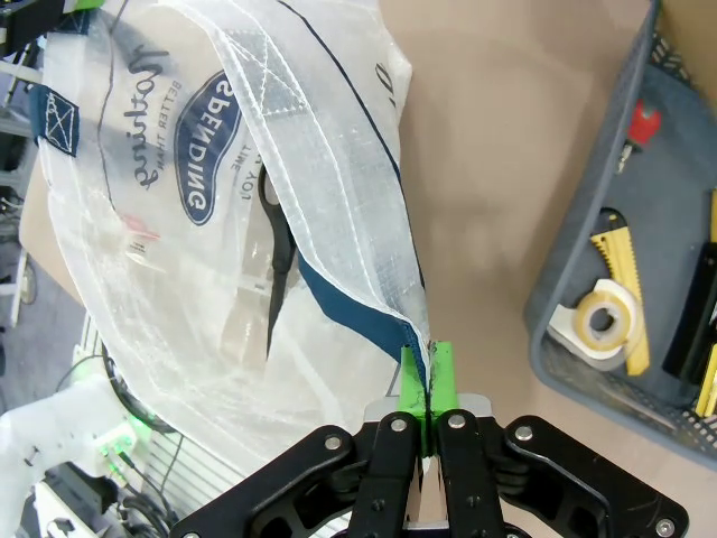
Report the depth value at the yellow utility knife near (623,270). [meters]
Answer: 0.279 meters
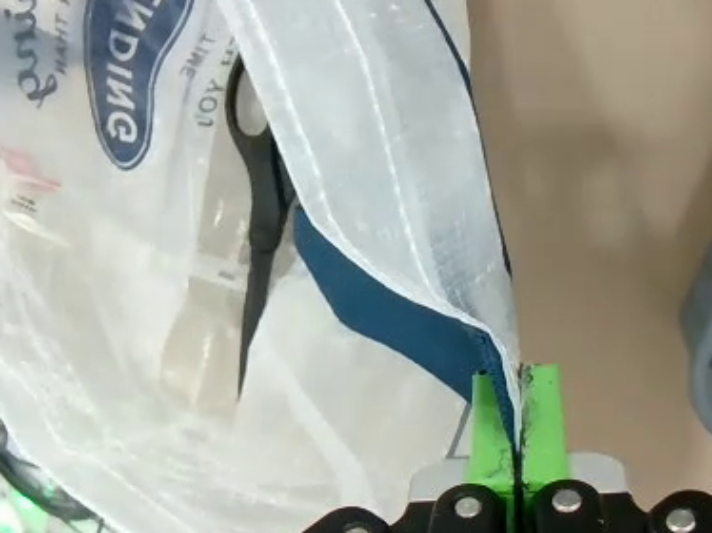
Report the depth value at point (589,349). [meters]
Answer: 0.333 meters
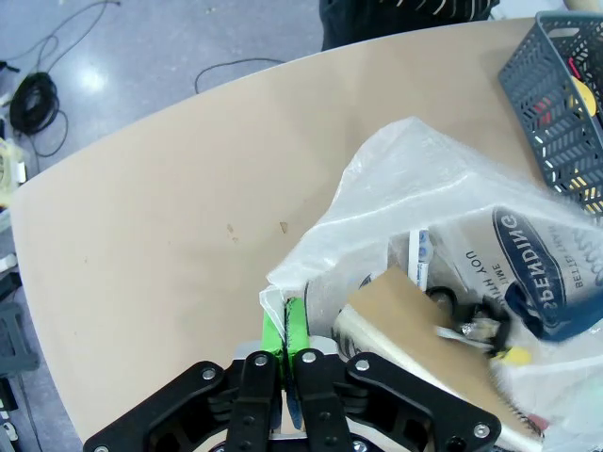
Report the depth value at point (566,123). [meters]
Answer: 0.272 meters
